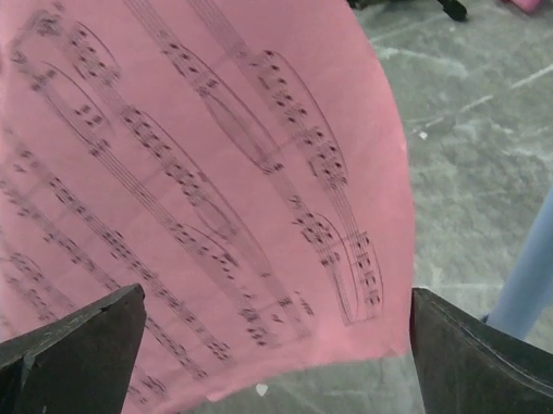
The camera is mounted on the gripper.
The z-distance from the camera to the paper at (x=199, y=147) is 19 cm.
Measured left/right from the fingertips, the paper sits 3 cm to the left.
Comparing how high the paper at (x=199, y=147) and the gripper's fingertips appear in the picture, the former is higher.
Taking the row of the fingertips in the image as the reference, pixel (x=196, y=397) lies below it.
